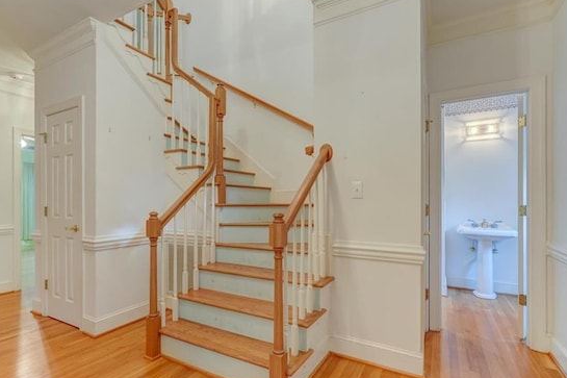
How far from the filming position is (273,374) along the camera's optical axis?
165 cm

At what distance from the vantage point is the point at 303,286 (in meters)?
1.98

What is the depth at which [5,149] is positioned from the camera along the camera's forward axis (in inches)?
143

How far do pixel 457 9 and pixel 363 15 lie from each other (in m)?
0.94

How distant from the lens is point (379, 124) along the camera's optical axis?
215 cm

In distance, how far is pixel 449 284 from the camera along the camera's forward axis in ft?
13.4

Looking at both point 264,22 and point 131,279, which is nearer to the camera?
point 131,279

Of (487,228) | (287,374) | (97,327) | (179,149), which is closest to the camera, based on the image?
(287,374)

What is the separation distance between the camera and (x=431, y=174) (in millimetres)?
2823

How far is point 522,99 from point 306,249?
2.13 m

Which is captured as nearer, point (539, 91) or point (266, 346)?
point (266, 346)

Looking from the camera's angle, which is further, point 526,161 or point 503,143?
point 503,143

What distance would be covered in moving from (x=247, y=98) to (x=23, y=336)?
3.22m

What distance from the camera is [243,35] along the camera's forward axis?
3984mm

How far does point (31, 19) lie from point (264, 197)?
103 inches

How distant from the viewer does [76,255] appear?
262 centimetres

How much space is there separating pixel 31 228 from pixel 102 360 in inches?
286

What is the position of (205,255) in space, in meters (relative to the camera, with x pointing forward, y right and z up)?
(2.59, -0.67, -0.57)

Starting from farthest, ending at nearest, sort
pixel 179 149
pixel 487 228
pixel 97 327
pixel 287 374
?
pixel 487 228, pixel 179 149, pixel 97 327, pixel 287 374

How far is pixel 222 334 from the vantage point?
206 cm

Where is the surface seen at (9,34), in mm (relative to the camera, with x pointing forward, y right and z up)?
(2722, -2516, 1412)

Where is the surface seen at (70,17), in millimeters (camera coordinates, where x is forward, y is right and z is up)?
(2511, -1786, 1432)

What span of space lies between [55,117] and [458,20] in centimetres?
370
